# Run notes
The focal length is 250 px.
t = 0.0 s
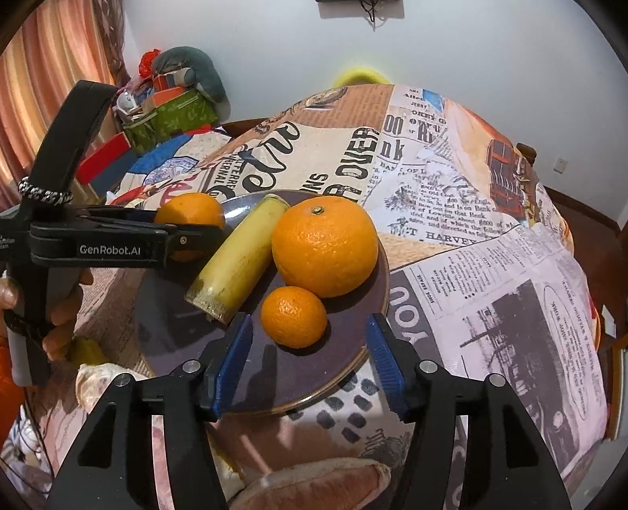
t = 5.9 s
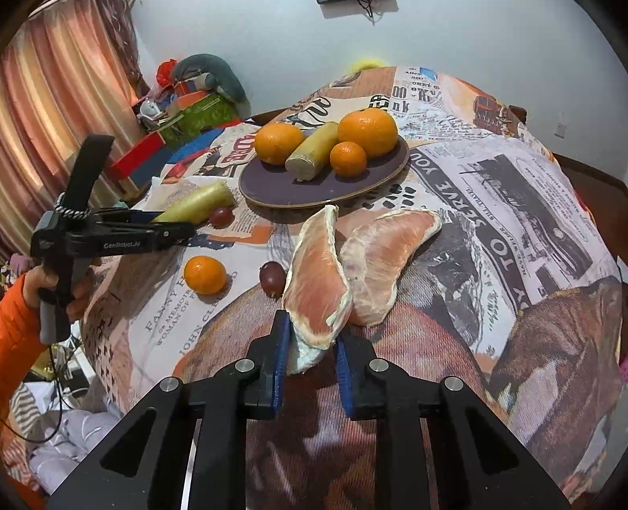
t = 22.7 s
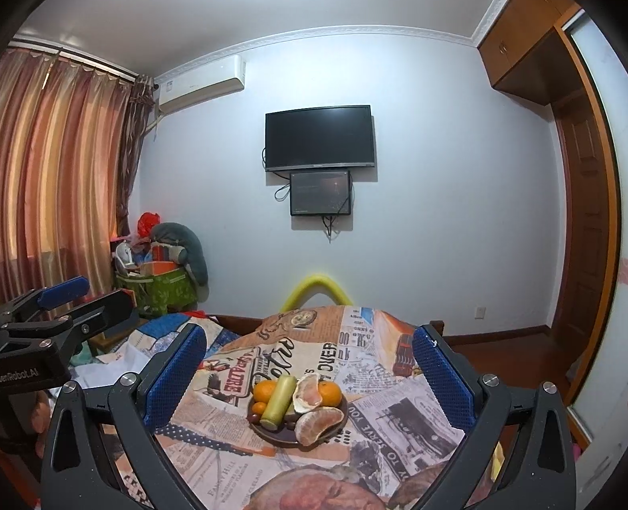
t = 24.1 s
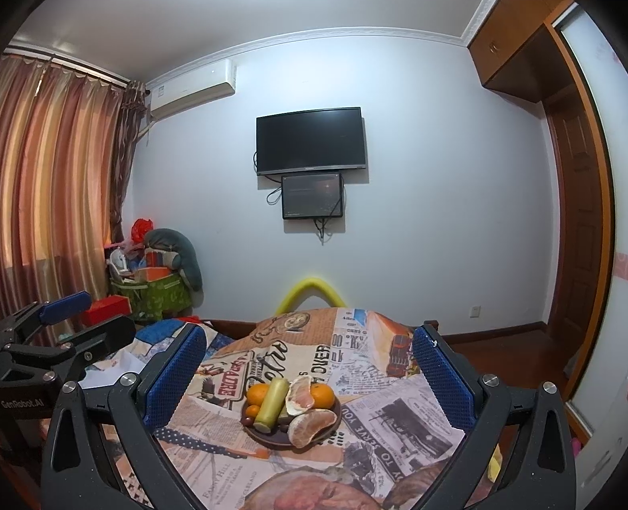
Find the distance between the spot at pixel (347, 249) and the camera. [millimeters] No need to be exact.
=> 1648 millimetres
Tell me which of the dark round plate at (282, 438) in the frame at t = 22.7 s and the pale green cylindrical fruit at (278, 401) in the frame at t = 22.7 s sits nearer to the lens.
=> the dark round plate
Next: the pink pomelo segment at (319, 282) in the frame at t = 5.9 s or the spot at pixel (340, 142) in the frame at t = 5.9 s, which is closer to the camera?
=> the pink pomelo segment at (319, 282) in the frame at t = 5.9 s
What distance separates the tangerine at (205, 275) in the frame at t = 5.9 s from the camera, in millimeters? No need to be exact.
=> 167 millimetres
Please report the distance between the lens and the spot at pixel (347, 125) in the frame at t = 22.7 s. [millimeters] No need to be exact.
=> 1455 millimetres
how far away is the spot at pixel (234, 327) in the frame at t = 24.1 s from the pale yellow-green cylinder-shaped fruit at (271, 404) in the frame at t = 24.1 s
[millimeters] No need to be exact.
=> 822 millimetres
